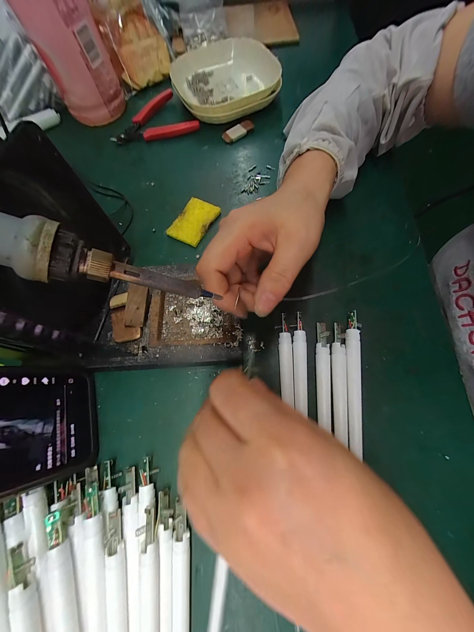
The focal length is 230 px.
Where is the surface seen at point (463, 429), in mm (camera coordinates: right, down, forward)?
(174, 88, 175)

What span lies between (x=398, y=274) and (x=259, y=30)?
1.822 ft

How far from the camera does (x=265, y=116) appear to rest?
325 mm

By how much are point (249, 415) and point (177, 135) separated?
0.370m

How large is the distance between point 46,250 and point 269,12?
26.57 inches

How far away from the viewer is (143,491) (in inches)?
6.50

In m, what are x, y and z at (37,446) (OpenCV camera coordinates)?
(-0.132, 0.087, 0.150)

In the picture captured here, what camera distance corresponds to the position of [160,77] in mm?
359

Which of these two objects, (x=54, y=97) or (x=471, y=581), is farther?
(x=54, y=97)

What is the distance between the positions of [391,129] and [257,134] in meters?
0.160

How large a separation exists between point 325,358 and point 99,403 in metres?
0.200

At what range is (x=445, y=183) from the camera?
1.095ft

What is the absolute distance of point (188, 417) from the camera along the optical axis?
0.190 m

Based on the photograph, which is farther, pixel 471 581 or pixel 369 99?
pixel 369 99

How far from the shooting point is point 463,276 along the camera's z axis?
0.212 meters

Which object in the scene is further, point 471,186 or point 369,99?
point 471,186

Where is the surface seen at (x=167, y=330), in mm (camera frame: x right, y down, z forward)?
(-66, 14, 215)

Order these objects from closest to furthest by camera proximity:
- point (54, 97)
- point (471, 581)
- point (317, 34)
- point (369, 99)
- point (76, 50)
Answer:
point (471, 581) → point (369, 99) → point (76, 50) → point (54, 97) → point (317, 34)

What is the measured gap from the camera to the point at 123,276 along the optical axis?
102 mm

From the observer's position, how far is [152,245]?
0.254 metres

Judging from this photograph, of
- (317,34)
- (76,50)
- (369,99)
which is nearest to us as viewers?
(369,99)

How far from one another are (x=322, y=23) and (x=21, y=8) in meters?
0.500

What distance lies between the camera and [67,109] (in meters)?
0.322
